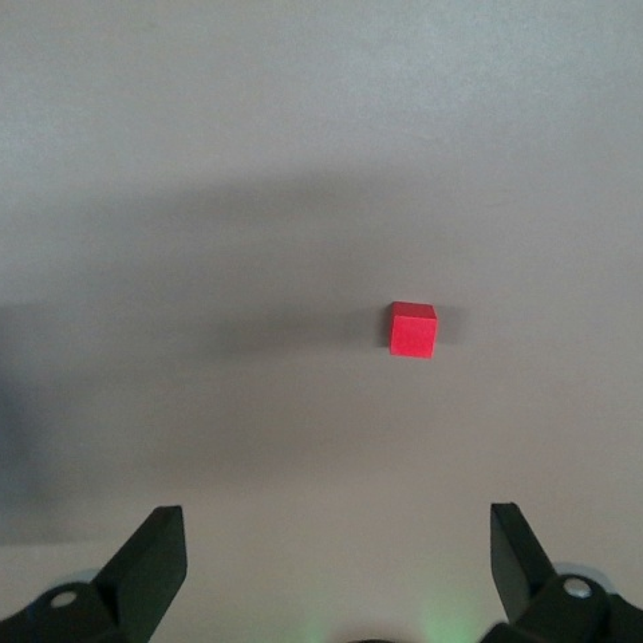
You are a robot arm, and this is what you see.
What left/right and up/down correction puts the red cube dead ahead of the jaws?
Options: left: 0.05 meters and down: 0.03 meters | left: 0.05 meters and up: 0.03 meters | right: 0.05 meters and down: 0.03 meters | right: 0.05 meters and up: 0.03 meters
right: 0.05 meters and up: 0.03 meters
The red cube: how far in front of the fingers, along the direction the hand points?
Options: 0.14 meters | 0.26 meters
0.26 meters
